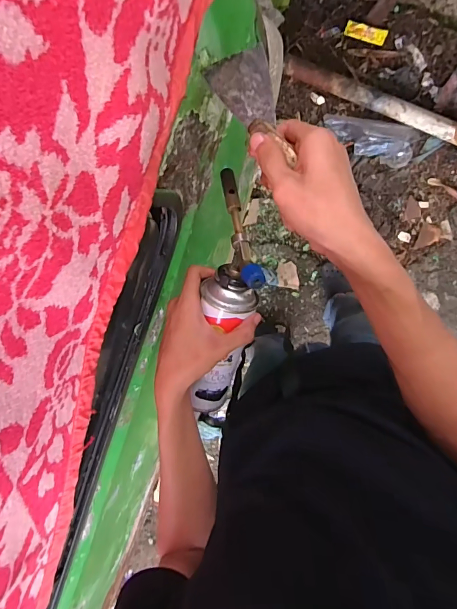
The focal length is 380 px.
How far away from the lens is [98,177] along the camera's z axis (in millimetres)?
272

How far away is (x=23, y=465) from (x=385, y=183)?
4.200 ft

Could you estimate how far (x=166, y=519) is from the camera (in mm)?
433

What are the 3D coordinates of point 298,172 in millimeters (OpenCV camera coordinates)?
(55, -103, 298)

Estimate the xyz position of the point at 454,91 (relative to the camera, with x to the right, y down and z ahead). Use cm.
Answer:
(67.8, -64.1, 114.5)

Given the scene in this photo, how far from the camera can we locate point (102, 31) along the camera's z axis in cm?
22.9

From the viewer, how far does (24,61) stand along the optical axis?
0.194 m

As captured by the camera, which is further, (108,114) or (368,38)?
(368,38)

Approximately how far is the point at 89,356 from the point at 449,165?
1.273m

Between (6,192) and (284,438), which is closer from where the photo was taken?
(6,192)

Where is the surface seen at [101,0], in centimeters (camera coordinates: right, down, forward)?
(-7.3, -17.4, 21.8)

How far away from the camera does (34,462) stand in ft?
1.236

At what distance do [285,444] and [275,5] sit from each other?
1.365 m

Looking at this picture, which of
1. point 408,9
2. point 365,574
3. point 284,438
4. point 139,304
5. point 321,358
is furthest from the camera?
point 408,9

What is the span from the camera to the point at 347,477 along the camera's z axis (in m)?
0.310

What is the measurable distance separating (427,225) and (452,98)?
14.86 inches

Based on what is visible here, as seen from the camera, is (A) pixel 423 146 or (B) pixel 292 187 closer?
(B) pixel 292 187

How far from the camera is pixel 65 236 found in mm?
270

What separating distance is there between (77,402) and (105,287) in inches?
5.62

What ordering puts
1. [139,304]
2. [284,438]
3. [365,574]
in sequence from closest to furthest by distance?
[365,574] < [284,438] < [139,304]

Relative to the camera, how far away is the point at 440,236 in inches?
49.33

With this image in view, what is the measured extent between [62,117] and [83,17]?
0.054m

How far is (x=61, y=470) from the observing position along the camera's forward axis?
438mm
